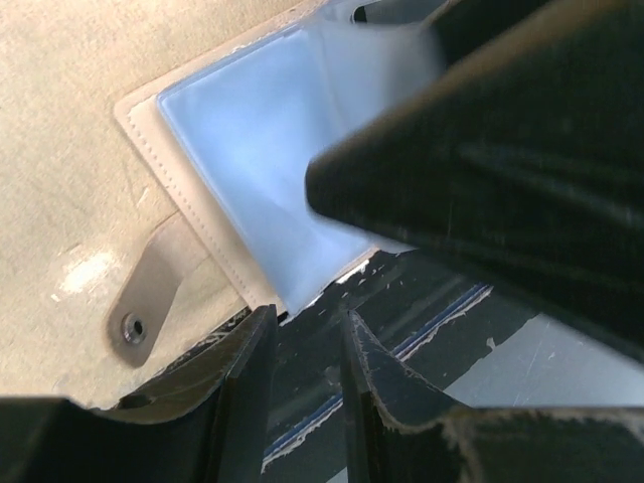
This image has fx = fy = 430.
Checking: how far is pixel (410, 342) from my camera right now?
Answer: Roughly 22.7cm.
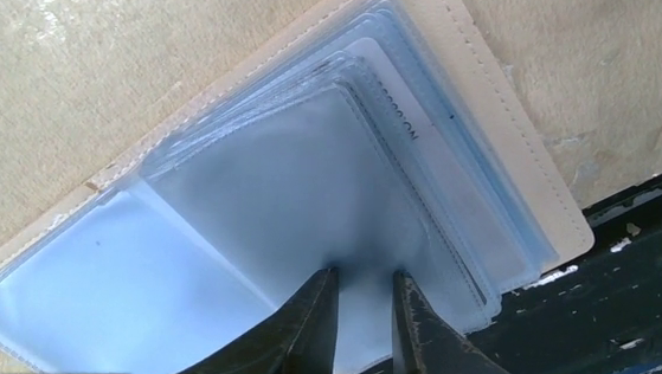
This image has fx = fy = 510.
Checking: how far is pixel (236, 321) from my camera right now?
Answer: Roughly 15.6cm.
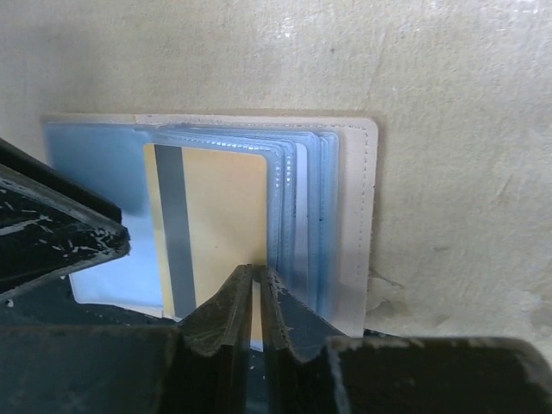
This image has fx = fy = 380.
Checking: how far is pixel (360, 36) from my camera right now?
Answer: Roughly 12.3cm.
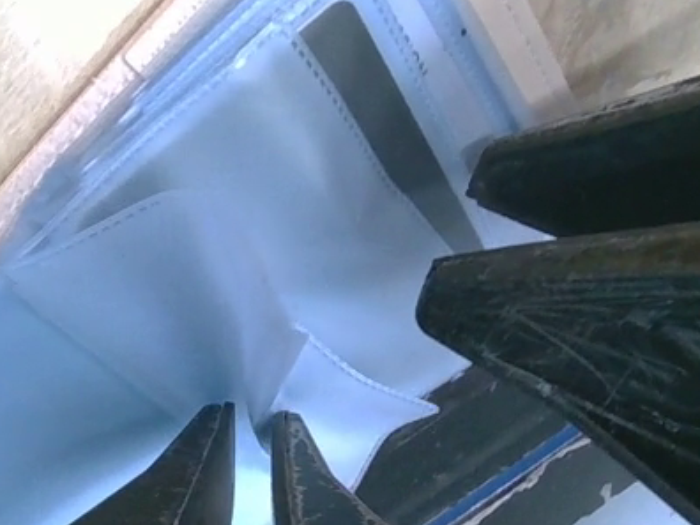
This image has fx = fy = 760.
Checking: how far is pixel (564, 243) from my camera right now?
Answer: Roughly 10.7cm.
